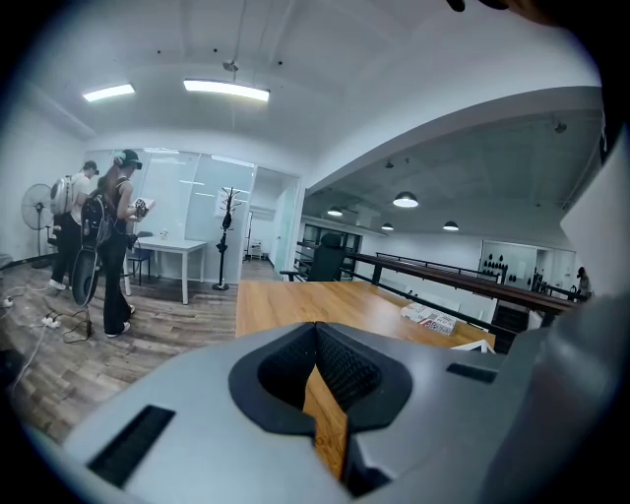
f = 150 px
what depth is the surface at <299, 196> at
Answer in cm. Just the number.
335.7
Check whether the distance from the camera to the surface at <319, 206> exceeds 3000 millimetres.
Yep.
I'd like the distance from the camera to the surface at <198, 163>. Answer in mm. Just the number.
2317
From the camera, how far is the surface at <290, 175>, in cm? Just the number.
323.9
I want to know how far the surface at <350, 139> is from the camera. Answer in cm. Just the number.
201.7
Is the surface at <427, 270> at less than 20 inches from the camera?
Nope.
